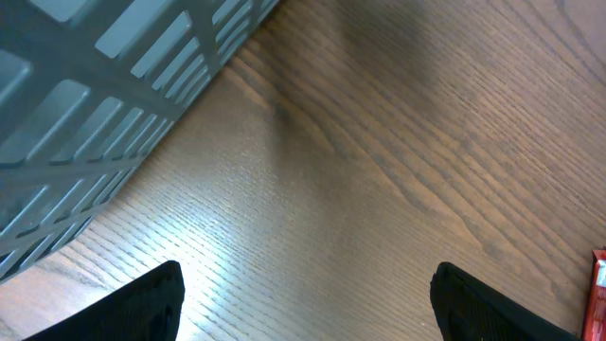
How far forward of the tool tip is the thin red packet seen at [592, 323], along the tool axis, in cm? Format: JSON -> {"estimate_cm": 12.6}
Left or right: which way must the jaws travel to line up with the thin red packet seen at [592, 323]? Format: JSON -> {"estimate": "right"}
